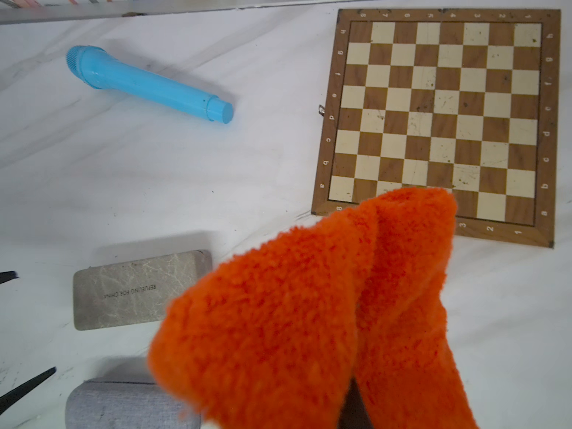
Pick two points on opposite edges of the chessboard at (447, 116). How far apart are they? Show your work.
True size ~ 24.3 cm
Edges: (326, 102), (557, 129)
Size in pixels = sqrt((557 - 326)**2 + (129 - 102)**2) = 233 px
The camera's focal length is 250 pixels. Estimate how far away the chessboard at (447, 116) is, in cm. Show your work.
Distance = focal length * true size / size in pixels = 250 * 24.3 / 233 = 26.1 cm
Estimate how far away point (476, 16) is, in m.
0.278
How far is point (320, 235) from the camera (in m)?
0.074
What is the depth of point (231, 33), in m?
0.340
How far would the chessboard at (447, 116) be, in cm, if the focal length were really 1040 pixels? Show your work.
Distance = focal length * true size / size in pixels = 1040 * 24.3 / 233 = 108.5 cm
